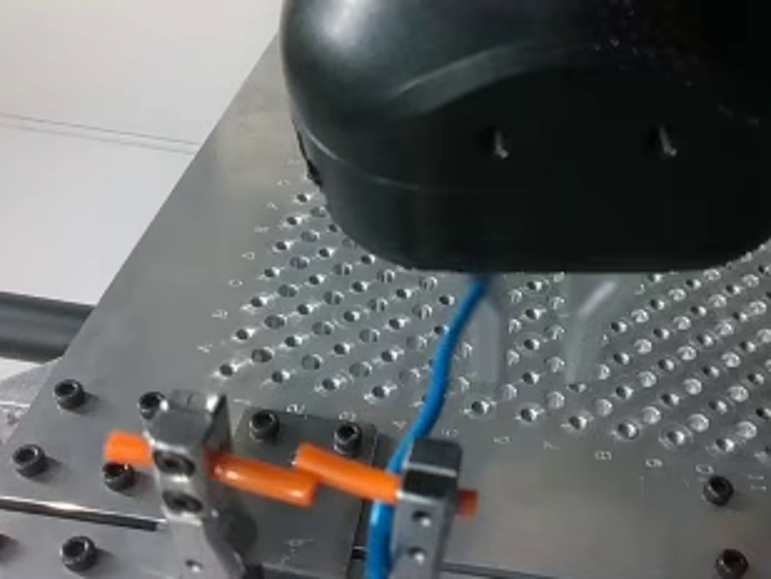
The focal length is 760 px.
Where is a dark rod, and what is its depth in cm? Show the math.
Position in the image: (3, 325)
Edges: (6, 358), (16, 296)
Span in the image = √((16 - 6)² + (358 - 296)²) = 63 px
Actual span ≈ 2.8 cm
Depth = focal length · actual span / span in the image = 760 · 2.8 / 63 = 33.8 cm
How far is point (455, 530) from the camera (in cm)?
26.5
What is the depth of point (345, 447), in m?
0.27
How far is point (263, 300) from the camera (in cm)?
33.2
